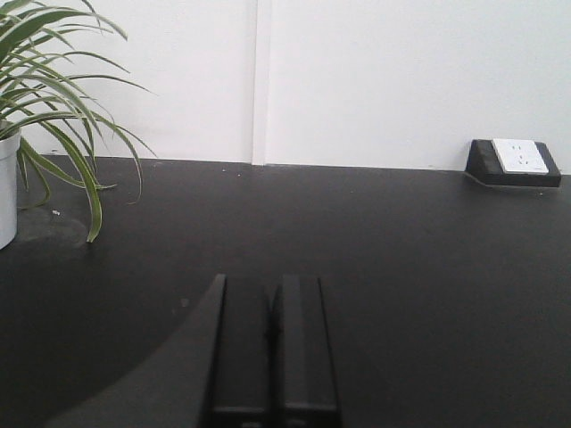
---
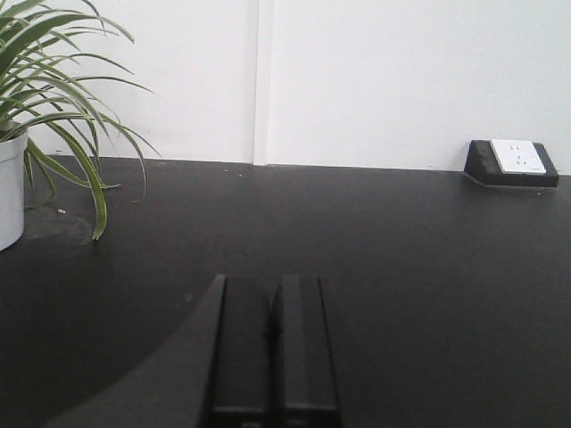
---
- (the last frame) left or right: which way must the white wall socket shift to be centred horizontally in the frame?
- Left
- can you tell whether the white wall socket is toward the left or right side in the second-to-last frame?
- Right
